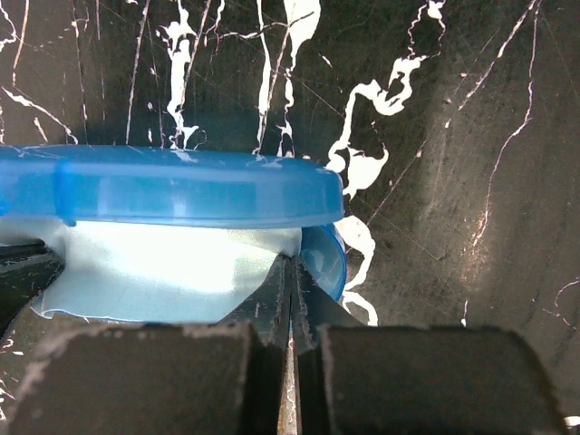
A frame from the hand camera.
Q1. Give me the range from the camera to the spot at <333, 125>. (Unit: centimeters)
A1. 13.8

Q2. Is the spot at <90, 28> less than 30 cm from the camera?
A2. yep

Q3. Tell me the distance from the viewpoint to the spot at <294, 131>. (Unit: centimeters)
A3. 14.1

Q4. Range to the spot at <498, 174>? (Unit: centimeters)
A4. 13.6

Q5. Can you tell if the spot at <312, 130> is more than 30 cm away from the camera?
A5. nope

